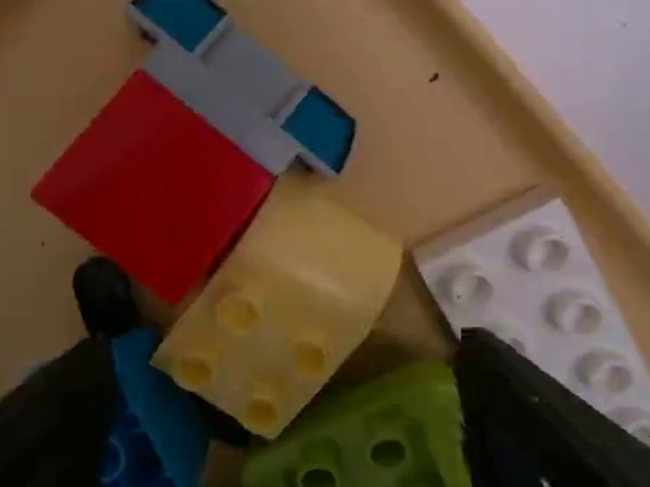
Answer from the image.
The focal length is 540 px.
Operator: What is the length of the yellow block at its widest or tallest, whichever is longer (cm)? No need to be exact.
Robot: It comes to about 5 centimeters.
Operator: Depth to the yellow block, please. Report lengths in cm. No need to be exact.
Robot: It's about 10 centimeters away.
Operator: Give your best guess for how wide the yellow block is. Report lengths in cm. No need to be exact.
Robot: I'd say 3 centimeters.
